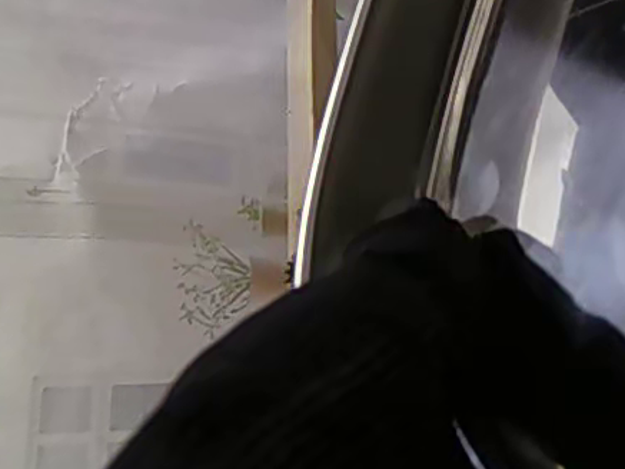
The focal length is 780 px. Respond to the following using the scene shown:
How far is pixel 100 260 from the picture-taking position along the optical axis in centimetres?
70.2

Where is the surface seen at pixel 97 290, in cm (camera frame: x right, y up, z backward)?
(-17.1, -4.5, -69.4)

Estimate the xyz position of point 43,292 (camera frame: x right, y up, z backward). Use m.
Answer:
(-0.210, -0.045, -0.687)

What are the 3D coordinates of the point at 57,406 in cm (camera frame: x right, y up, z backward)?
(-19.1, -13.2, -66.4)

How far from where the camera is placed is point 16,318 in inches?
26.68

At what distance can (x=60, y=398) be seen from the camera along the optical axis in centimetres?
66.7

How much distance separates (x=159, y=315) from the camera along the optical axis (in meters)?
0.700

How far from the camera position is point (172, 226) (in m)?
0.728

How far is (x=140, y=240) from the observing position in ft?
2.344

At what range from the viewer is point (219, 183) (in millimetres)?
753

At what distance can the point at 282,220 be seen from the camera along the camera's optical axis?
2.513ft

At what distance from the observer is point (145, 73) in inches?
30.07
